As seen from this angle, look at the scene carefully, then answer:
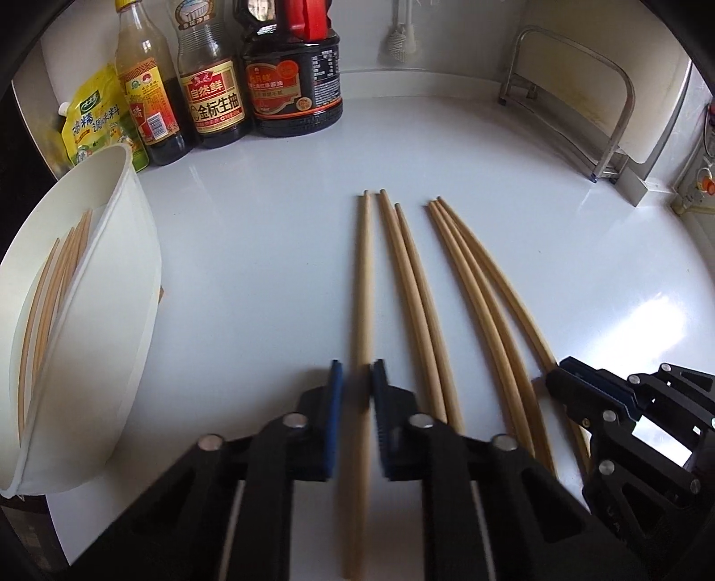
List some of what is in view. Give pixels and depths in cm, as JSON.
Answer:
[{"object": "white bench", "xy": [268, 215], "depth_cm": 18.3}]

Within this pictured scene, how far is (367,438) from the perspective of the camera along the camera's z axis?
0.114 metres

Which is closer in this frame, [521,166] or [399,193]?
[399,193]

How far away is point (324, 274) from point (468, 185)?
144mm

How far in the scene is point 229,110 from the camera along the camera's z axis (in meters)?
0.211

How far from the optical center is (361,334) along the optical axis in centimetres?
13.9

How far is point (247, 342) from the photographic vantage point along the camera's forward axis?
0.137 metres

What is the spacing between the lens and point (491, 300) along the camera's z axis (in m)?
0.146

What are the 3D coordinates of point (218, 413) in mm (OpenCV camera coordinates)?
(-70, 58, 118)

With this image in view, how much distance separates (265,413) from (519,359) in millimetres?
134

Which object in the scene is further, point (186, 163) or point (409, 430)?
point (186, 163)

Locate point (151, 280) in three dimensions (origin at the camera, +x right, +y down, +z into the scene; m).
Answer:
(-0.119, -0.011, 0.126)

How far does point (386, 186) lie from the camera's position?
0.197 metres

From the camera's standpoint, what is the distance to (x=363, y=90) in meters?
0.289

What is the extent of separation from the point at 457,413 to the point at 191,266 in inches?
7.29

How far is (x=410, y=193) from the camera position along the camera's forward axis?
0.193m

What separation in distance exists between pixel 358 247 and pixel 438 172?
11.1 centimetres

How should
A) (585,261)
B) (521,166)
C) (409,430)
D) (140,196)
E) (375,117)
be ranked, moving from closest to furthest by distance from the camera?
1. (409,430)
2. (140,196)
3. (585,261)
4. (521,166)
5. (375,117)
